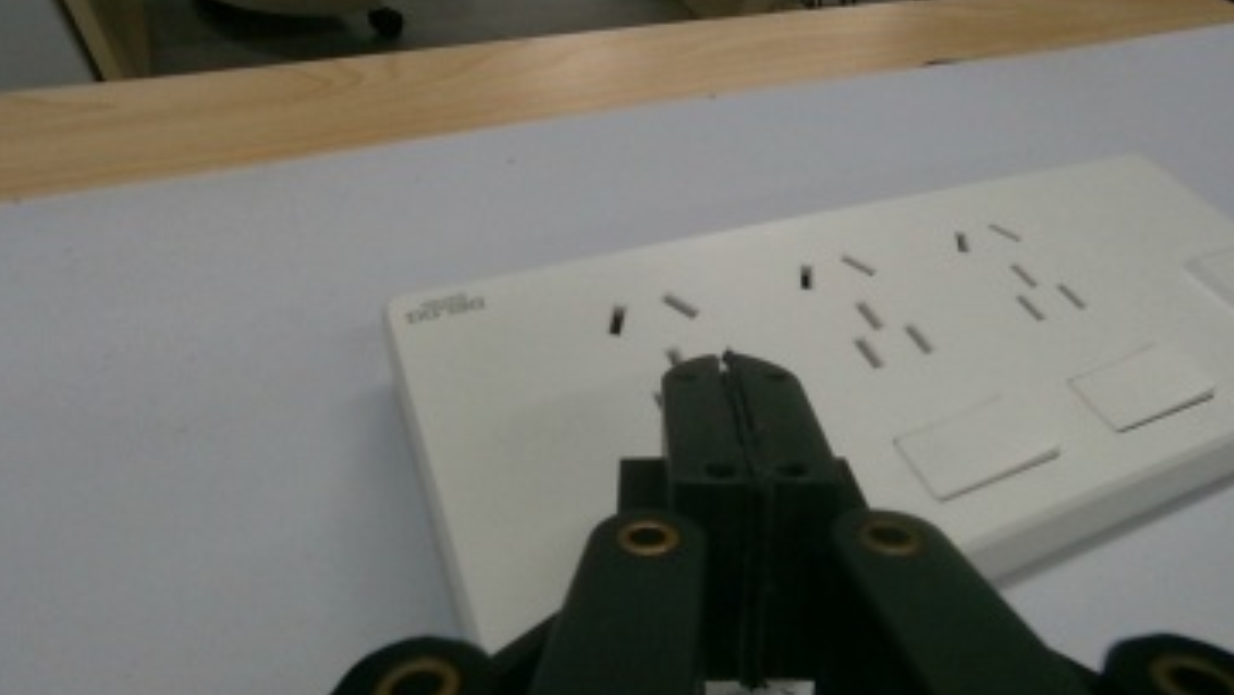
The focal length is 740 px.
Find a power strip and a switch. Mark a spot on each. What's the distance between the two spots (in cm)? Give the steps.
Power strip: pixel (1061, 352), depth ≈ 15.3 cm
Switch: pixel (990, 441), depth ≈ 13.6 cm
Difference across the image ≈ 2.9 cm
Depth difference = 15.3 - 13.6 = 1.7 cm
Distance = sqrt(difference across the image^2 + depth difference^2) = sqrt(2.9^2 + 1.7^2) = 3.4 cm
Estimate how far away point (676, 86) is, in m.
0.297
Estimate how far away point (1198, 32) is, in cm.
33.6
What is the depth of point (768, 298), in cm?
15.5
